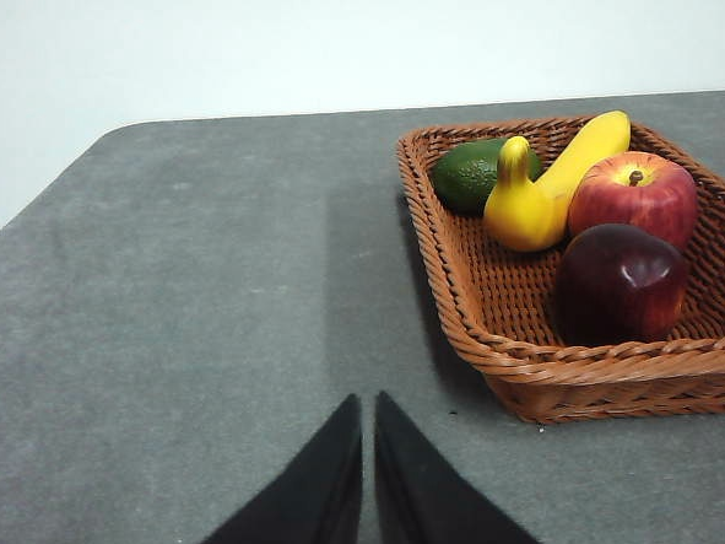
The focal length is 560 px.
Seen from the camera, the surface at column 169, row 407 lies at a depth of 29.1 centimeters.
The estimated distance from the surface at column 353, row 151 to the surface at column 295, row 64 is 16.4 centimeters.
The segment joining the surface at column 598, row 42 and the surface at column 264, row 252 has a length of 52.3 centimeters.
